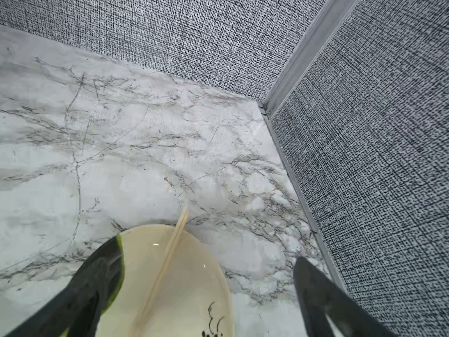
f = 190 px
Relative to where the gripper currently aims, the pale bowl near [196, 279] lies 0.7 centimeters to the left and 10.2 centimeters down.
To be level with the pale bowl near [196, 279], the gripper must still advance 6.4 centimeters.
